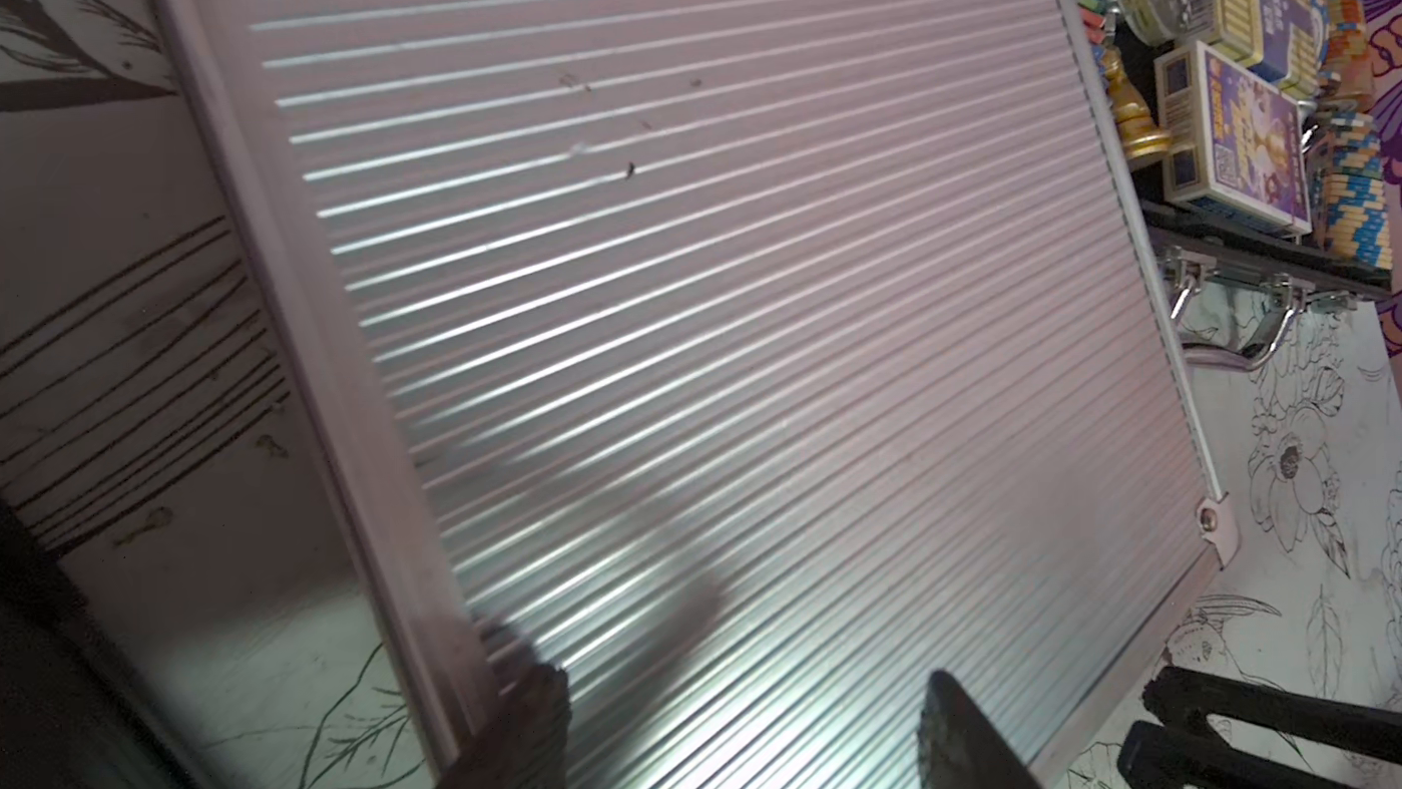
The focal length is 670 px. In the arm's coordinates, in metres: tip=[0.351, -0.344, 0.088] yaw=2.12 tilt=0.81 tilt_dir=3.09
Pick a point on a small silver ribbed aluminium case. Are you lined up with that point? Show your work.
Small silver ribbed aluminium case: at (650, 101)
Spot straight below the gripper: (702, 680)
Error right in the image ≈ -0.011 m
Error up in the image ≈ 0.090 m
Image right, in the arm's axes = (cos(yaw), sin(yaw)) = (cos(2.12), sin(2.12)) = (-0.522, 0.853)
Image up, in the arm's axes = (-sin(yaw), cos(yaw)) = (-0.853, -0.522)
Move = error right * image right + error up * image up = -0.011 * (-0.522, 0.853) + 0.090 * (-0.853, -0.522) = (-0.071, -0.056) m
Goal = tip + move = (0.351, -0.344) + (-0.071, -0.056) = (0.280, -0.400) m
Distance to move = sqrt((-0.071)^2 + (-0.056)^2) = 0.090 m
Lined up (within 0.02 m)? 0.090 >= 0.02, so no
